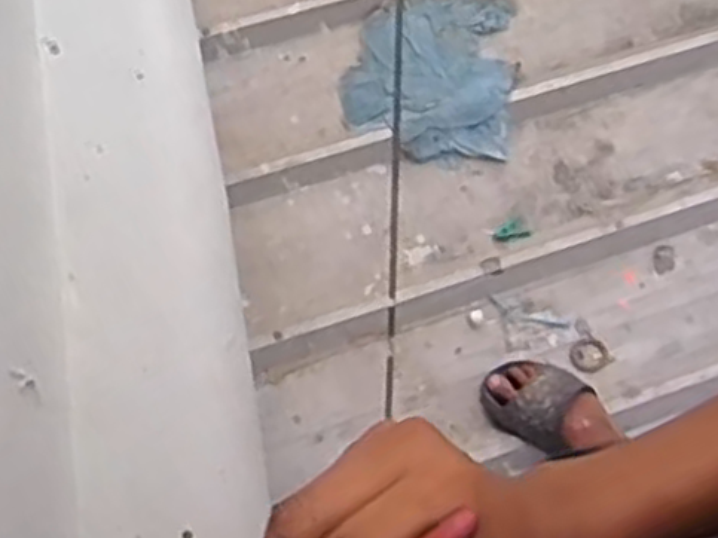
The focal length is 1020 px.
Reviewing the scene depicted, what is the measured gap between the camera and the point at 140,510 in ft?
1.712

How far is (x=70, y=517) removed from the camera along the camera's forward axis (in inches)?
20.25

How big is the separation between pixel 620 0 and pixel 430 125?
1.301ft

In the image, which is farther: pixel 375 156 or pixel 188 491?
pixel 375 156

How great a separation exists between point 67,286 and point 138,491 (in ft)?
0.368

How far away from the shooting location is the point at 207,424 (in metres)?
0.541

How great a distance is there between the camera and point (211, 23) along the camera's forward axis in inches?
65.98

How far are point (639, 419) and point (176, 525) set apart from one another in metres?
1.064

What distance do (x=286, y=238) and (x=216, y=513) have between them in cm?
106.7

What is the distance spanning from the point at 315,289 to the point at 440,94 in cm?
35.9

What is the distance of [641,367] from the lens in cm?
150.2

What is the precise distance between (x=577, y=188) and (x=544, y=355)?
0.878 ft

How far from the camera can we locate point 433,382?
1.528 metres

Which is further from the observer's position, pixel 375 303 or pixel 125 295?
pixel 375 303

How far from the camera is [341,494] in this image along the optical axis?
343mm

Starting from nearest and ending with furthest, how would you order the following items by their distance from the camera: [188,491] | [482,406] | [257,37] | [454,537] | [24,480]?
[454,537] → [24,480] → [188,491] → [482,406] → [257,37]

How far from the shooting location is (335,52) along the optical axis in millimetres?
1620

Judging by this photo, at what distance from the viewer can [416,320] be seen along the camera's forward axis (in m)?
1.538

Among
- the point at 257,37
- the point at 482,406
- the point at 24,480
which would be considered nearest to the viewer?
the point at 24,480

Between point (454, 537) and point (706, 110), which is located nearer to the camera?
point (454, 537)

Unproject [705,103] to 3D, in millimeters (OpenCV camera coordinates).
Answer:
(567, -269, 1612)

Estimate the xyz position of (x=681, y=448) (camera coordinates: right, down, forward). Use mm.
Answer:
(129, 72, 408)

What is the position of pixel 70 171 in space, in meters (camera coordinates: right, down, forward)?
(-0.153, -0.053, 0.567)
